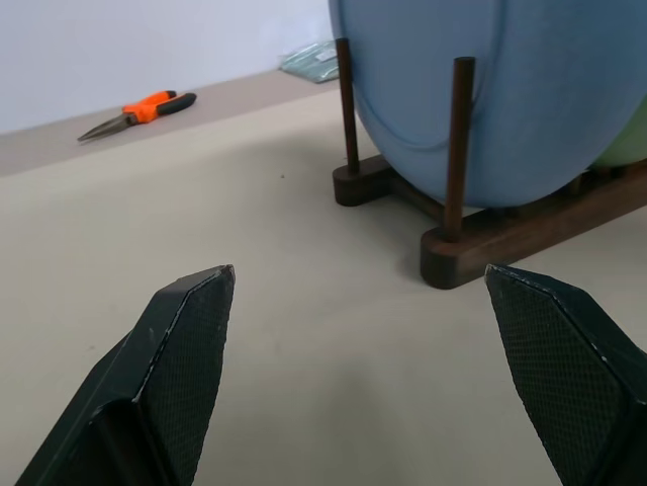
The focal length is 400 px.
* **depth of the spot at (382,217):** 24.4 centimetres
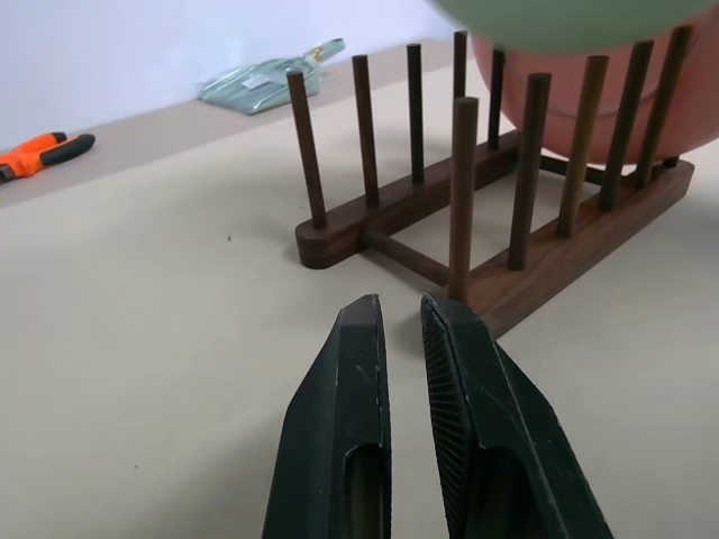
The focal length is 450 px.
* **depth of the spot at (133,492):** 13.7 centimetres
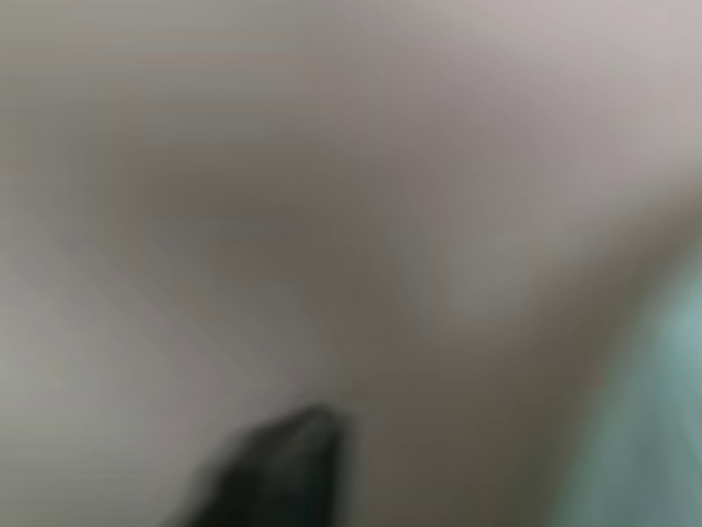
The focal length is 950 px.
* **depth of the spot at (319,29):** 13.6 centimetres
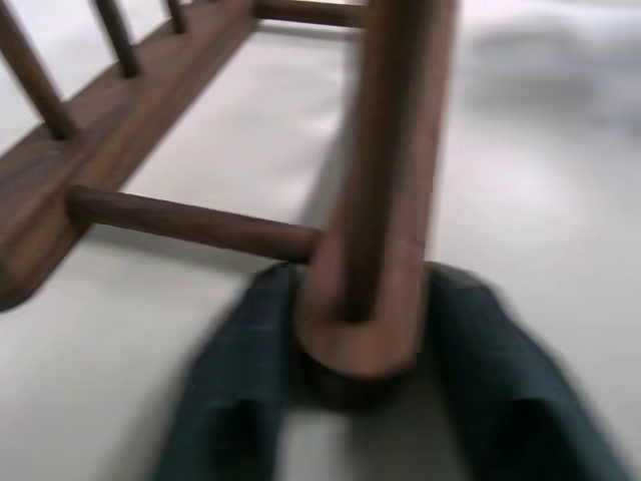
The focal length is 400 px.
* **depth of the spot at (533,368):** 6.3 centimetres
